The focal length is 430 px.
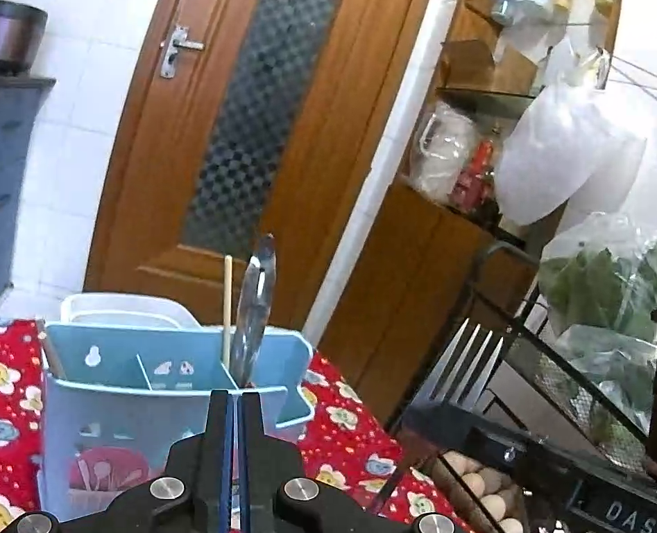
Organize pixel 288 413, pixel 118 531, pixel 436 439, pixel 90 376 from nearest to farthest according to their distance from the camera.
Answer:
pixel 118 531
pixel 436 439
pixel 90 376
pixel 288 413

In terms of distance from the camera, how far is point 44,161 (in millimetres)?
1182

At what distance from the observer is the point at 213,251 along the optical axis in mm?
1500

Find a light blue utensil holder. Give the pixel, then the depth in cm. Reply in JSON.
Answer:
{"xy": [137, 407], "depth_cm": 20.3}

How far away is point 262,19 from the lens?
4.042 feet

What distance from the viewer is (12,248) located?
1.23 m

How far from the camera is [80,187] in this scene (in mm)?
1263

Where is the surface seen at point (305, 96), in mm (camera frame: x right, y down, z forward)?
(-59, -580, 1386)

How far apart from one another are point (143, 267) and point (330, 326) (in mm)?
714

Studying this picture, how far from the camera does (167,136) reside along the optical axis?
1278 millimetres

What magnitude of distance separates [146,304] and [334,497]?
36.9cm

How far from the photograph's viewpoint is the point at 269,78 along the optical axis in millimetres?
1322

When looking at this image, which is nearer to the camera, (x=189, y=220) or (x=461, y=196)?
(x=461, y=196)

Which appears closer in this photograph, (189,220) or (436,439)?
(436,439)

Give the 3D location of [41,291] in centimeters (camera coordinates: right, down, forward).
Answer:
(-107.0, 8.4, 134.7)

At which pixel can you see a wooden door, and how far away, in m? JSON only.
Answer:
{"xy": [269, 81], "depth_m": 1.326}

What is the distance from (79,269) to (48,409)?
4.629 feet

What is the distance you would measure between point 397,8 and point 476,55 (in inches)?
15.97

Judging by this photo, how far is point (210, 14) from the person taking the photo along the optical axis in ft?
3.82

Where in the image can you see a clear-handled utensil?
[257,303]
